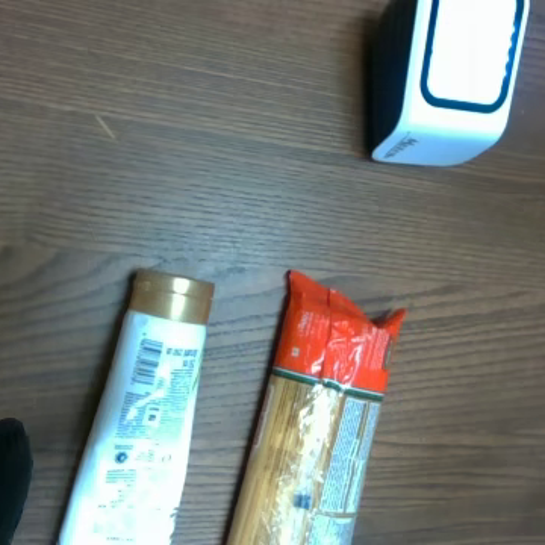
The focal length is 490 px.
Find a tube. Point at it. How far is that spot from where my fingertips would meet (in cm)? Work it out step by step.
Where the fingertips would meet: pixel (278, 448), depth ≈ 9.5 cm
Tube: pixel (127, 485), depth ≈ 28.5 cm
Ahead = object depth − fingertip depth = 28.5 − 9.5 = 19.0 cm
Right of the fingertips ≈ -9.0 cm
Down from the fingertips ≈ 8.9 cm
Straight-line distance = √(ahead² + right² + down²) = √(19.0² + (-9.0)² + 8.9²) = 22.8 cm
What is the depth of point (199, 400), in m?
0.332
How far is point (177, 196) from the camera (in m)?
0.334
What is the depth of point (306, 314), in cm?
33.4
